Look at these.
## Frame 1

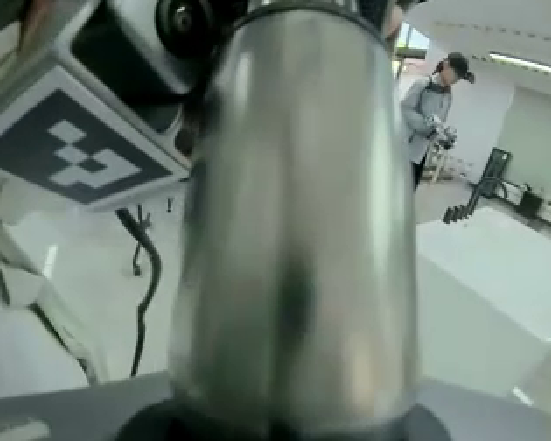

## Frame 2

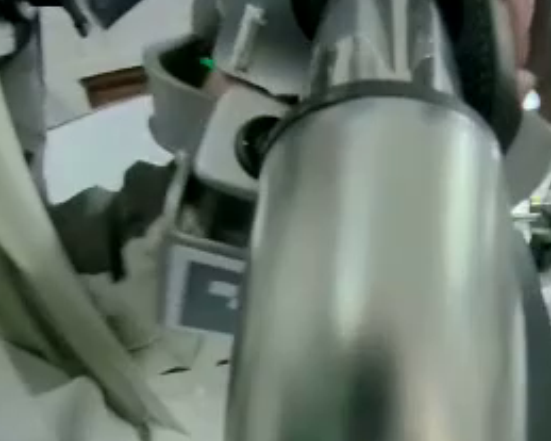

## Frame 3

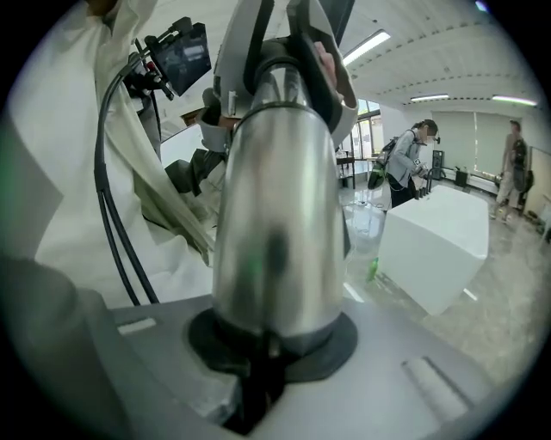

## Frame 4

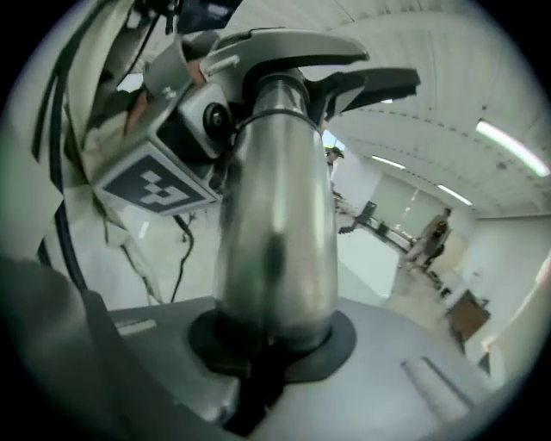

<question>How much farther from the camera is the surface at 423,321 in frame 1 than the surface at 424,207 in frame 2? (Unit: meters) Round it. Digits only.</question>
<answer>0.84</answer>
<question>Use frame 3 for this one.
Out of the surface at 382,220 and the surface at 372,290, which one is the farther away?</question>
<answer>surface at 382,220</answer>
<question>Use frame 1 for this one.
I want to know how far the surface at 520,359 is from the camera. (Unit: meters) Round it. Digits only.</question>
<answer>0.58</answer>
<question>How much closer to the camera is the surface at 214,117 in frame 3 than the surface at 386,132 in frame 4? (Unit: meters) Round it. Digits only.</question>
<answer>2.20</answer>
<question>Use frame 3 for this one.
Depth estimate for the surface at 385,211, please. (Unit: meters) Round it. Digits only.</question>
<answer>1.83</answer>
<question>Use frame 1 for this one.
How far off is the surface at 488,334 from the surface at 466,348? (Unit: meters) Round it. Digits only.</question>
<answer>0.11</answer>
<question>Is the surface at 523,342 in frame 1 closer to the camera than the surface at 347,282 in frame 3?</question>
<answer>yes</answer>
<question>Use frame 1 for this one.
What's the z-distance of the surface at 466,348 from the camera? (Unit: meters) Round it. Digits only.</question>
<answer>0.75</answer>
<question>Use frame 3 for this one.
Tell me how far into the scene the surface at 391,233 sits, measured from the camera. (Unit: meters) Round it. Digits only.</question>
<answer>0.78</answer>
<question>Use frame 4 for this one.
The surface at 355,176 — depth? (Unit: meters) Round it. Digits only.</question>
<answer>5.28</answer>
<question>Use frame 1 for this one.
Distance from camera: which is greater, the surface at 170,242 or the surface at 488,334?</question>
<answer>surface at 170,242</answer>
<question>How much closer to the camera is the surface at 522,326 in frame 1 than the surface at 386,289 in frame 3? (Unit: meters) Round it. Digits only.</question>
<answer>0.19</answer>
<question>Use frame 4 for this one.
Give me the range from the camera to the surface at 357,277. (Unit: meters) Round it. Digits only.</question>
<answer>0.73</answer>
